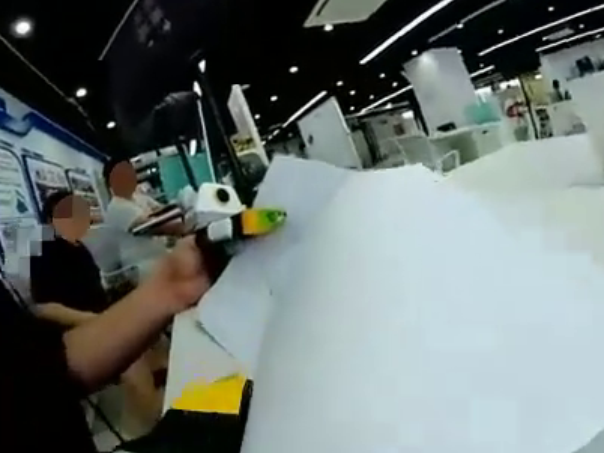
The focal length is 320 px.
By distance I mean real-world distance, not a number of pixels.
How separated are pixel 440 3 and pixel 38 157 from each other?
519.6 cm

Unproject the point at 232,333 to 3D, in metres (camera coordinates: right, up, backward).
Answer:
(-0.066, -0.103, -0.288)

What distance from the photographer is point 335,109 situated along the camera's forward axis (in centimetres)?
252.2

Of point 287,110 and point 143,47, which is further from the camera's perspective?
point 287,110

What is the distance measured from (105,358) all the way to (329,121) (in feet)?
8.604

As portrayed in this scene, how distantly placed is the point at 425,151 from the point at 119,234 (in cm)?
306.3

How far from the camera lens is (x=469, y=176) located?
0.659 metres

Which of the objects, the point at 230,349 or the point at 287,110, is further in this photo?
the point at 287,110

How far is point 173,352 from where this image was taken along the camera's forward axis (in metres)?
0.281

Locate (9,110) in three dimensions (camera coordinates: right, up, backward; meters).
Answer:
(-2.476, 1.062, -1.725)

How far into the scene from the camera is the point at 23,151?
1.891m

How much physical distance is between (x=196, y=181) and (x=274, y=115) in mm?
3924

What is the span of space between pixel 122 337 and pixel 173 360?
15.5cm

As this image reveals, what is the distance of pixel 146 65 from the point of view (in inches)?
32.91

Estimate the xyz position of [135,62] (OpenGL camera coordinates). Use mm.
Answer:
(-532, 559, -849)

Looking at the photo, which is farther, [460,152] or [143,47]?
[460,152]

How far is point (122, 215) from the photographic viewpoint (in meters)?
1.823

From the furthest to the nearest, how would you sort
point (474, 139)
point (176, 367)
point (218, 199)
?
point (474, 139) > point (218, 199) > point (176, 367)

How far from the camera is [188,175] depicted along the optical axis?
5.261 ft

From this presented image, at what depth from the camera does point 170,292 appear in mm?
392

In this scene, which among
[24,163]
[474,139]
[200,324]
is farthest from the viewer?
[474,139]

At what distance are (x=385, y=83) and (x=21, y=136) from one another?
5.538 m

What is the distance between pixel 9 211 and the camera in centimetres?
148.9
